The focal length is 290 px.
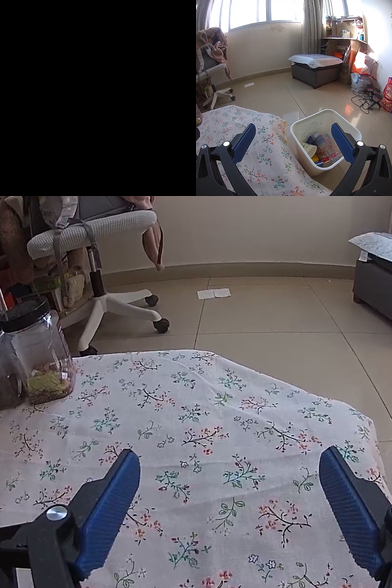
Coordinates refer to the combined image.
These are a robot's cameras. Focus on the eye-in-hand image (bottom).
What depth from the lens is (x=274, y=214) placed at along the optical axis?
1.46m

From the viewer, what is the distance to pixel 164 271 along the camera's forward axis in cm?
174.3

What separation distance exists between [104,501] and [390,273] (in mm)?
1344

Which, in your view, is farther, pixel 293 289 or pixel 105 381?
pixel 293 289

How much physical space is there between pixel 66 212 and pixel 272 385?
912mm

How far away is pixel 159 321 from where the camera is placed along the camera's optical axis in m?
1.18

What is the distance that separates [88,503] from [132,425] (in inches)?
13.19

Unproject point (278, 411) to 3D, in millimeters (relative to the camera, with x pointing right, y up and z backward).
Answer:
(117, -28, -409)

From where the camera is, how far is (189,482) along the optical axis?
0.33m

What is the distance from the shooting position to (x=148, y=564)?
255 millimetres

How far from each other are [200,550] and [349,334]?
3.545 feet

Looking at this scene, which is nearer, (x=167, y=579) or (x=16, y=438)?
(x=167, y=579)

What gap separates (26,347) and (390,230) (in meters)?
1.77

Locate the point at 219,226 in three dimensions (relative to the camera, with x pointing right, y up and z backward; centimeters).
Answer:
(12.1, 98.8, -155.3)

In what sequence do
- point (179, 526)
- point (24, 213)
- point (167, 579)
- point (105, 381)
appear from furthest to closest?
1. point (24, 213)
2. point (105, 381)
3. point (179, 526)
4. point (167, 579)

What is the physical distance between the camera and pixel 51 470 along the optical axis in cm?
36.0

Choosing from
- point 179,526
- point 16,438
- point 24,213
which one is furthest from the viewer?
point 24,213

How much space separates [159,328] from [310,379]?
0.64 metres

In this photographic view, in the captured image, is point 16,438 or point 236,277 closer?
point 16,438

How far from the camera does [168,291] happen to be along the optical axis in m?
1.60

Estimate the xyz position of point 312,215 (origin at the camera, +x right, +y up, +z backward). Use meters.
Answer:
(0.669, 1.057, -1.421)

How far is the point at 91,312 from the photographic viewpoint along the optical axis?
3.930 ft

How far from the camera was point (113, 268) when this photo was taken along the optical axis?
1.78 meters
